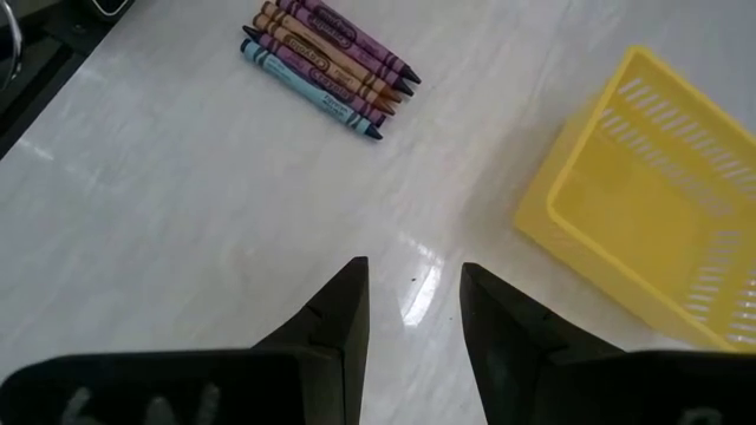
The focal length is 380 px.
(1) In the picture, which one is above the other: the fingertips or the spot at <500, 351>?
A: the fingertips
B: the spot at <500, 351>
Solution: A
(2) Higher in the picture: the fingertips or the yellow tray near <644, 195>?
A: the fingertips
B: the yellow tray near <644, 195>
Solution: B
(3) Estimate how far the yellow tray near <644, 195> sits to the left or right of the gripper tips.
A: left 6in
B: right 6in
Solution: B
